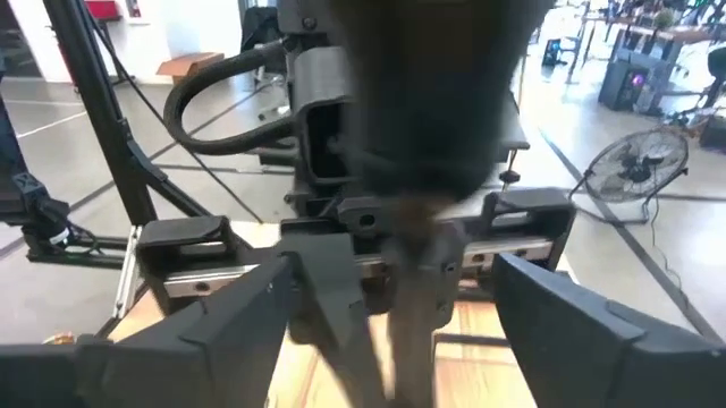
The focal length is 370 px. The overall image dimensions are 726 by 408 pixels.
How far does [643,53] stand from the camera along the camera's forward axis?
13.091 feet

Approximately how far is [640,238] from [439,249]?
265.6cm

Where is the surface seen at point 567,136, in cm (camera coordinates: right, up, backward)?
(204.3, 67.9, -357.3)

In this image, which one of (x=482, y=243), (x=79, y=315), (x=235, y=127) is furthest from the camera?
(x=235, y=127)

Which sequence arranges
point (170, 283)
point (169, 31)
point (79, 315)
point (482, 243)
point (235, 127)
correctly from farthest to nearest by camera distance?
point (169, 31)
point (235, 127)
point (79, 315)
point (482, 243)
point (170, 283)

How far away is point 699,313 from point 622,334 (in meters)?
2.312

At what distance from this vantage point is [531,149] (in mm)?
3343

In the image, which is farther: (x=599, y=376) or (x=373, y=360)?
(x=373, y=360)

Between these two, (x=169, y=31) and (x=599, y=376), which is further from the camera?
(x=169, y=31)

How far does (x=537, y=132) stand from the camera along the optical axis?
3691mm

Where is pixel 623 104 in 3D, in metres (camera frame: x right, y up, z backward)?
(3.029, 1.159, -4.165)

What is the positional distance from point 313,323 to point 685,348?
111 millimetres

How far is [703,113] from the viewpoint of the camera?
351.5cm

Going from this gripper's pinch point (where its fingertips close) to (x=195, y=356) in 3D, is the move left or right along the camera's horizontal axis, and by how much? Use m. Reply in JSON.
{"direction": "left", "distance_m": 0.034}

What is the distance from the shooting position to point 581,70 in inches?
199.64

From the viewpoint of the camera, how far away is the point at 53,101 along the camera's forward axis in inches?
188.54

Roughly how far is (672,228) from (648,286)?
2.277 feet

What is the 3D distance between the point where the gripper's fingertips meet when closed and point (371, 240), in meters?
0.052

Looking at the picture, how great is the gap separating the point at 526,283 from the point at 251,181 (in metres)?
2.987

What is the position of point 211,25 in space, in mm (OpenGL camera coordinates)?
(-2080, 2539, -5125)

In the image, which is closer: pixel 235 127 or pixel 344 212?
pixel 344 212

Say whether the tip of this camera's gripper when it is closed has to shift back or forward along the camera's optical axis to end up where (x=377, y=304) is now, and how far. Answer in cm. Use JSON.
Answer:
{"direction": "forward", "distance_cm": 5.5}

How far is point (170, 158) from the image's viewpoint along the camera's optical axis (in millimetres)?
3296

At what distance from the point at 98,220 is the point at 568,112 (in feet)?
15.194

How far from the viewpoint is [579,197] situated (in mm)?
2613

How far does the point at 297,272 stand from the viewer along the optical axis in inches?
5.38

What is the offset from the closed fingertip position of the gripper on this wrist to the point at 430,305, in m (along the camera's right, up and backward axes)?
(0.015, -0.018, -0.025)
